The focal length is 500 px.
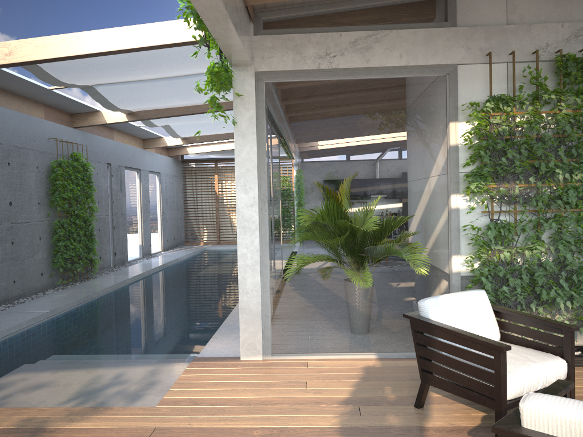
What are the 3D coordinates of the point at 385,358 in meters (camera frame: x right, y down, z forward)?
(0.87, 1.28, 4.64)

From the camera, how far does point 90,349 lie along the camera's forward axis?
216 inches

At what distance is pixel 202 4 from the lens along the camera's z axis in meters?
3.17

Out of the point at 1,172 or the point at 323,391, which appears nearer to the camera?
the point at 323,391

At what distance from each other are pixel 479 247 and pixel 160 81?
20.0 ft

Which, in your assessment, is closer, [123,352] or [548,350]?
[548,350]

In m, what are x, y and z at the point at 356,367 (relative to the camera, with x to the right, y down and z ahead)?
(0.56, 1.30, 4.39)

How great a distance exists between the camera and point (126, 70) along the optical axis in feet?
23.1

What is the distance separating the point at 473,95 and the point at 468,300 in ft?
6.38

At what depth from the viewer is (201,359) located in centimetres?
472

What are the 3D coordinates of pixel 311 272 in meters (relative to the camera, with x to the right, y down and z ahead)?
(0.19, 0.50, 4.68)

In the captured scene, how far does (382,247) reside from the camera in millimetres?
4644

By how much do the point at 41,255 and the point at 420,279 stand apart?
22.9 feet

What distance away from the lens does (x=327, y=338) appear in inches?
185

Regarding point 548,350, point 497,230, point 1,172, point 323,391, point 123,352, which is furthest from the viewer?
point 1,172

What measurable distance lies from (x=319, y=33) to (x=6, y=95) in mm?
6001

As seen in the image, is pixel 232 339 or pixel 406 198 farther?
pixel 232 339

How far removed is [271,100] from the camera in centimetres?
465

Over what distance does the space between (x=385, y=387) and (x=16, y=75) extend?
6803 mm

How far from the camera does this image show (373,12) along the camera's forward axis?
458 cm

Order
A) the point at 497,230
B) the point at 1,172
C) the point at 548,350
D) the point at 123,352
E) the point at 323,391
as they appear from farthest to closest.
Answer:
the point at 1,172
the point at 123,352
the point at 497,230
the point at 323,391
the point at 548,350

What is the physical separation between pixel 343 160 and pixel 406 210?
739mm

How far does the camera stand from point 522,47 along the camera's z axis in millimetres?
4468
